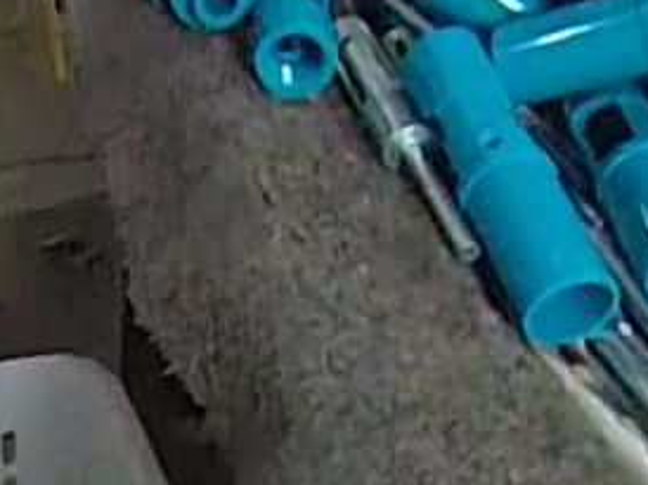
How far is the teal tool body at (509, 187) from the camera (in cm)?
46.0
